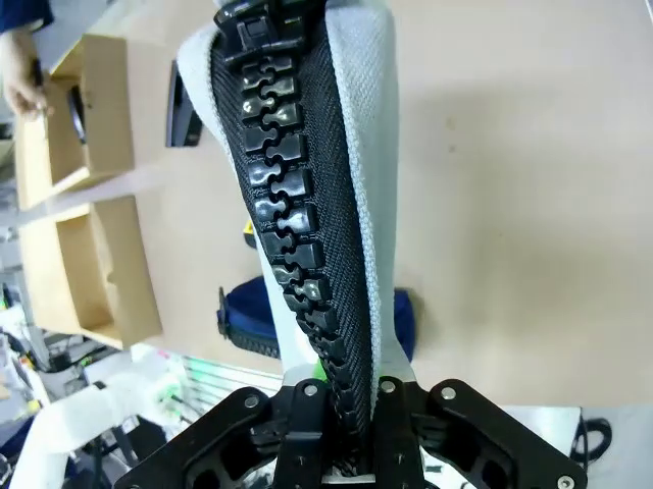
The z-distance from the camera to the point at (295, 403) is 4.0 in.
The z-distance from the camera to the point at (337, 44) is 3.1 in.
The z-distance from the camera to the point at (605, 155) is 9.9 in.
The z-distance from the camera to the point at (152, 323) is 22.3 in.
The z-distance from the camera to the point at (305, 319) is 3.6 in.
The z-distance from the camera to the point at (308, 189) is 3.2 in.
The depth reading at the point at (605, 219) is 10.3 in.
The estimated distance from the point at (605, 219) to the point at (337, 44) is 12.1 in.
